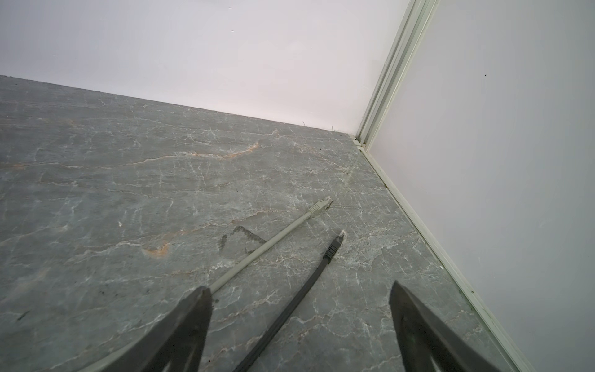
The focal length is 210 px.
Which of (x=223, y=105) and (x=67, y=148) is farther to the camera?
(x=223, y=105)

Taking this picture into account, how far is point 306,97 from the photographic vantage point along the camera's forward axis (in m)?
0.475

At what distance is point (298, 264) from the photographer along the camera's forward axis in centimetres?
21.0

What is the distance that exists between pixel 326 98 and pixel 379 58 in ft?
0.445

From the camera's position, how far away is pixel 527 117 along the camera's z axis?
0.249 meters

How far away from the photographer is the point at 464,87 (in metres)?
0.324

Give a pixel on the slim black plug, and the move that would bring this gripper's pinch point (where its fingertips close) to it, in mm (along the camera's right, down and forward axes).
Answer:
(335,246), offset (38, 17, 127)

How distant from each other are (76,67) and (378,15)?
0.556 metres

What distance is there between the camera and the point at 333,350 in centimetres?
16.1

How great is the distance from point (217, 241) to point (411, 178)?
36.4 centimetres

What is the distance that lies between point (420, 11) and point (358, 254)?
1.432ft

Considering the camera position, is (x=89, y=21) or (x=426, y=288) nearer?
(x=426, y=288)

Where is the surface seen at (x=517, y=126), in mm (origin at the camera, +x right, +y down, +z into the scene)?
(268, -61, 258)

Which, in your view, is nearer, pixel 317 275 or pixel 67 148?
pixel 317 275

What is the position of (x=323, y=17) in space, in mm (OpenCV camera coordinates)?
(43, -288, 396)

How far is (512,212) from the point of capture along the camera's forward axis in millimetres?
254

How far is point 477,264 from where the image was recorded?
11.30 inches

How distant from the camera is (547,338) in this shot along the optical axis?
220mm
